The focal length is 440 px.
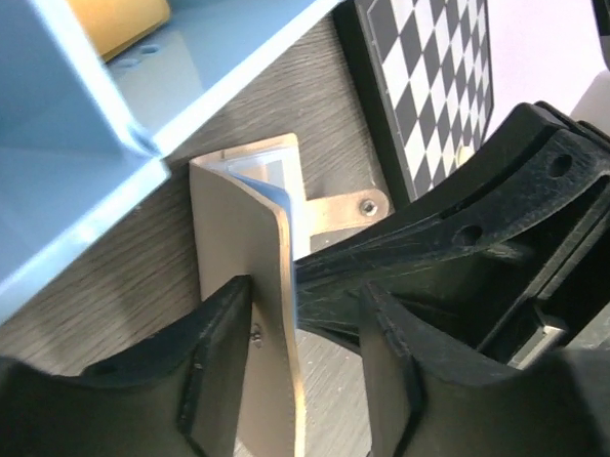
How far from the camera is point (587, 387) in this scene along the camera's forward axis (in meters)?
0.032

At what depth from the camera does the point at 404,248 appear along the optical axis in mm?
149

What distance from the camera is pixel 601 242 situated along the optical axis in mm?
136

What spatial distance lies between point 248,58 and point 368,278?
0.288 feet

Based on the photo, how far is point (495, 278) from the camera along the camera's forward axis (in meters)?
0.150

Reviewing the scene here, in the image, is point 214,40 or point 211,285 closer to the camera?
point 214,40

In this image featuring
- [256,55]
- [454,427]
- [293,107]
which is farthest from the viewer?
[293,107]

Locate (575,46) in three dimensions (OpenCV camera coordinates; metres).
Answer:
(0.351, -0.236, 0.563)

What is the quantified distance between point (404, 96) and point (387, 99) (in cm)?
3.5

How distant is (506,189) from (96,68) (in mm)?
121

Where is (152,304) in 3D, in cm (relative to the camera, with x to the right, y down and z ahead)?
(-6.0, 3.0, 17.3)

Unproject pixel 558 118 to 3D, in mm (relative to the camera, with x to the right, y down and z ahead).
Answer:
(87, -38, 150)

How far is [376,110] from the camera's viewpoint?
30.1 cm

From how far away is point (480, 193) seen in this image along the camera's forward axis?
0.150 metres

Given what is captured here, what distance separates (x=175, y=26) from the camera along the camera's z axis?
12.9 centimetres

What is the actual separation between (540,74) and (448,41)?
0.279 m

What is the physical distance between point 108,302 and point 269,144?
10.8 cm

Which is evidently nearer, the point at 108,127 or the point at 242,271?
the point at 108,127

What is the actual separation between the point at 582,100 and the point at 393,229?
8.8 cm

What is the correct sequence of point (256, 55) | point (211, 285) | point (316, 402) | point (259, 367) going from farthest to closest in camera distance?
1. point (316, 402)
2. point (211, 285)
3. point (259, 367)
4. point (256, 55)

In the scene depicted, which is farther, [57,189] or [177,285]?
[177,285]

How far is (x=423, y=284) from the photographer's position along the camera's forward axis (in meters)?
0.156

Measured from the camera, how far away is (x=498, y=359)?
148mm
